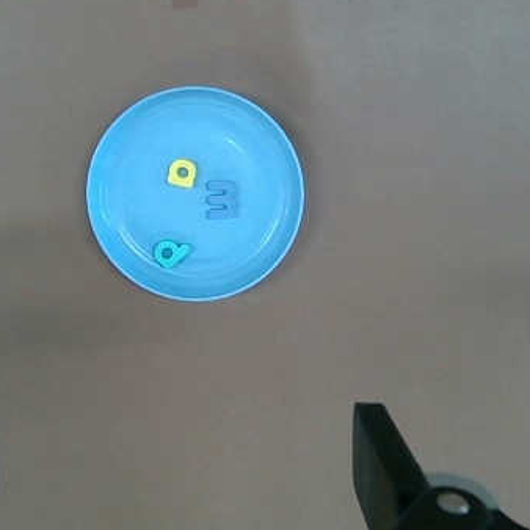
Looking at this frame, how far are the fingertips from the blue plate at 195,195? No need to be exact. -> 16 inches
